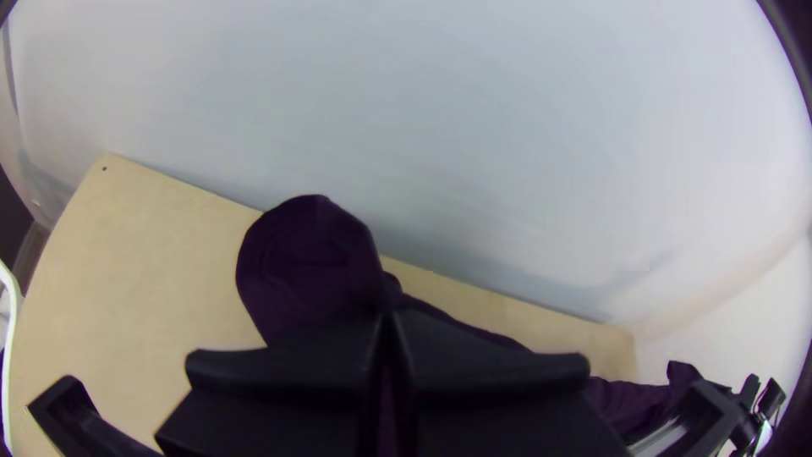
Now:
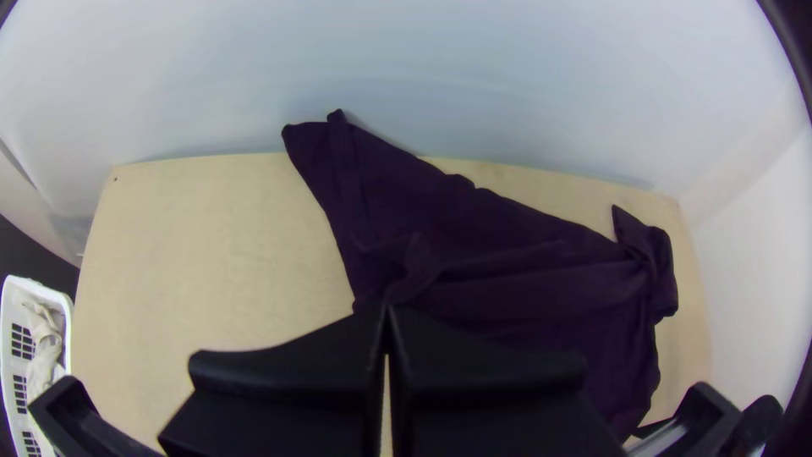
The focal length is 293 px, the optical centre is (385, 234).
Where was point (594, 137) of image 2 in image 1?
[585, 281]
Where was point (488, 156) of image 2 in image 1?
[492, 281]
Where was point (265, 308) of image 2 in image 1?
hidden
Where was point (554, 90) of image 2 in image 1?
[576, 243]
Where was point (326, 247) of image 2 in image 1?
hidden
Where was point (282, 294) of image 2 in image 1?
hidden
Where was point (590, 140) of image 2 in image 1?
[581, 283]
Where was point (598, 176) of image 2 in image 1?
[572, 308]
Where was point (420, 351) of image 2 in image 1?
on the gripper
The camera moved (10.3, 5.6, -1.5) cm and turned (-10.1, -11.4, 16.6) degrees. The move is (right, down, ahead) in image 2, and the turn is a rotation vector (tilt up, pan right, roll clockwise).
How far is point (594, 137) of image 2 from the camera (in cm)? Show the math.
Match in image 1: (585, 281)
Lens distortion: too large to triangulate
Depth ≈ 37.9 cm
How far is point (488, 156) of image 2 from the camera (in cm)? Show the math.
Match in image 1: (492, 281)
Lens distortion: small
With the camera's turn undone = (492, 281) rotated by (10.1, 11.4, -16.6) degrees = (566, 187)
Disparity in x = 566 - 488 = 78 px
Pixels from centre = 566 - 385 = 181 px
Depth = (focal length · move right - pixels from centre · move ahead) / disparity = (293 · 10.3 - 181 · (-1.5)) / 78 = (3017.9 - (-271.5)) / 78 = 3289.4 / 78 = 42.2 cm
